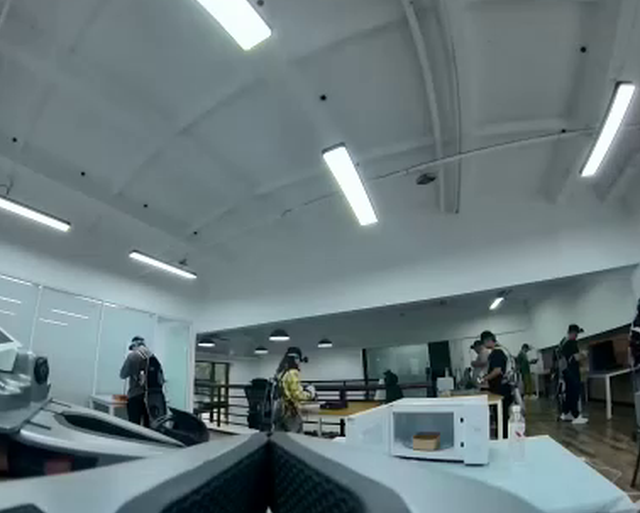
Prompt: So is the container near [427, 442] further from the camera than 0.6 metres, would you say?
Response: yes

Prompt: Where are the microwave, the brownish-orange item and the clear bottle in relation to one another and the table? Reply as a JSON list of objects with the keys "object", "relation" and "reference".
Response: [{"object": "microwave", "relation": "on", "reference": "table"}, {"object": "brownish-orange item", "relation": "in", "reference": "microwave"}, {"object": "clear bottle", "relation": "next to", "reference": "microwave"}]

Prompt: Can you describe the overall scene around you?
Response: I'm in a large indoor workspace with a pale ceiling, long bright light fixtures and a glass-panelled wall on the left. Several people are standing around the room, some wearing caps or headgear and backpack-like gear. Nearby there is a table with a white surface, and parts of grey and black equipment fill the bottom and left of my view.

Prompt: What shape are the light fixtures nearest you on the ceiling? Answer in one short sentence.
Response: They are long, narrow rectangles.

